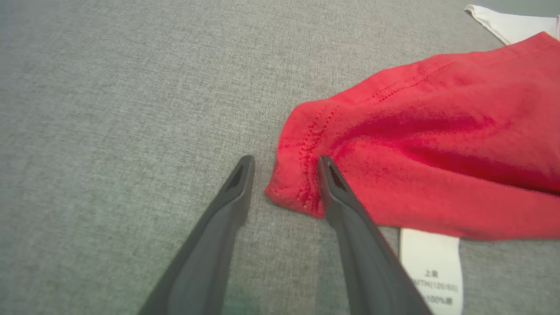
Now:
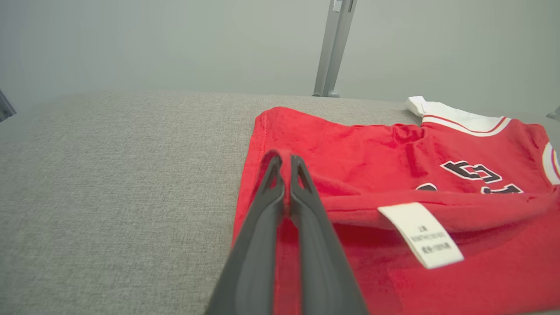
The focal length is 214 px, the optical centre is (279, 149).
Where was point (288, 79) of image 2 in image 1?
out of view
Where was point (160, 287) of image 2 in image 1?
[228, 51]
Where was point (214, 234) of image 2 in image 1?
[282, 30]
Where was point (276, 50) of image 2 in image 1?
out of view
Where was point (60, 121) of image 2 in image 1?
out of view
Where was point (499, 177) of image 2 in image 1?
out of view
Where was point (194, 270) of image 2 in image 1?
[262, 47]
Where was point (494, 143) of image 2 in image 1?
out of view
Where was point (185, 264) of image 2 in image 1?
[253, 42]
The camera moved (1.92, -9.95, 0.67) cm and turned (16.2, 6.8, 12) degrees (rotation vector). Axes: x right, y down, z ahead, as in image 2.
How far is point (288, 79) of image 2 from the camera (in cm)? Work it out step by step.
In image 1: out of view, so can't triangulate
Depth ≈ 64.6 cm
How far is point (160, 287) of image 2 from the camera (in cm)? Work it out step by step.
In image 1: (228, 51)
Lens distortion: small
With the camera's turn undone = (228, 51) rotated by (-16.2, -6.8, -12) degrees = (193, 129)
Parallax in y = 129 - 287 = -158 px
Pixels from centre = 129 - 149 = -20 px
Depth = (focal length × move down - pixels from centre × move ahead) / parallax = (214 × (-9.95) - (-20) × 0.67) / (-158) = (-2129.3 - (-13.4)) / (-158) = -2115.9 / (-158) = 13.4 cm
